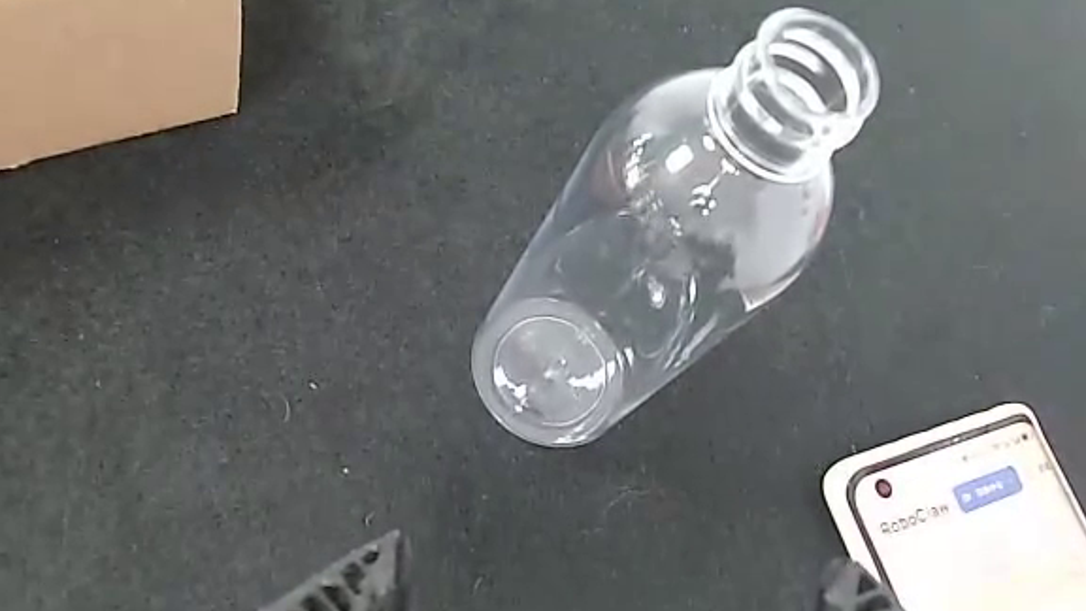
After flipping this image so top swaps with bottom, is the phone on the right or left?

right

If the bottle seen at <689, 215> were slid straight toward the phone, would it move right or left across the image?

right

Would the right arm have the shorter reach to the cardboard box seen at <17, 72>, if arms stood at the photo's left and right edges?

no

